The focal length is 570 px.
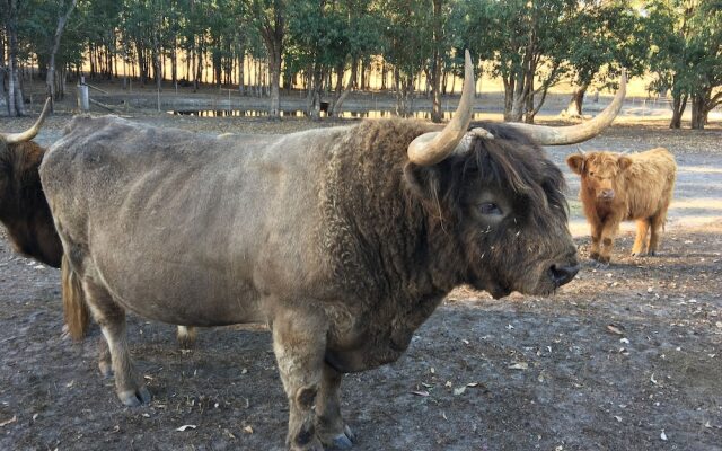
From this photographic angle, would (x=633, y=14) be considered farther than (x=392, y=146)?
Yes

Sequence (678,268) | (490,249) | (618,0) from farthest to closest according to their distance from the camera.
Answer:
(618,0), (678,268), (490,249)

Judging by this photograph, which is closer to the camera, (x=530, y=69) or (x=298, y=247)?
(x=298, y=247)

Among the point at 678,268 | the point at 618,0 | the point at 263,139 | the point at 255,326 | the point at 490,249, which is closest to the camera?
the point at 490,249

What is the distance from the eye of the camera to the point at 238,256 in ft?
11.5

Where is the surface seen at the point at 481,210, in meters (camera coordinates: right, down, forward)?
(0.66, -0.08, 3.14)

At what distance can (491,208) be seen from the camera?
124 inches

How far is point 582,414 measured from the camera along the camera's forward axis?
4414 millimetres

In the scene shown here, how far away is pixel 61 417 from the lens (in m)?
4.23

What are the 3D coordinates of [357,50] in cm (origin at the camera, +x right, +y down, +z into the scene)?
(-19, -853, 2770)

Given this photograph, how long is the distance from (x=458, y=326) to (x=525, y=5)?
25041mm

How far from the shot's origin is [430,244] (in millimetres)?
3336

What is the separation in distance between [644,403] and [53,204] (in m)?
4.92

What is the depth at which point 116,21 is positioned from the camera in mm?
38406

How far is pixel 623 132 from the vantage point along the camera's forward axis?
2869 cm

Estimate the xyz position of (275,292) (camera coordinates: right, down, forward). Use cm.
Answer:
(-50, 40, 337)

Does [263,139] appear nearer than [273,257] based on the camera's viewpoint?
No

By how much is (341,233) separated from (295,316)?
1.82 ft

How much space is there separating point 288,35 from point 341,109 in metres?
13.4

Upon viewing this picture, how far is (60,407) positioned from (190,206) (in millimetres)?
2060

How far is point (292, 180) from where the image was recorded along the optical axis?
3.50 m

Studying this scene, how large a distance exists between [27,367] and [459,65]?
29054mm

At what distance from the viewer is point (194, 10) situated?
1628 inches
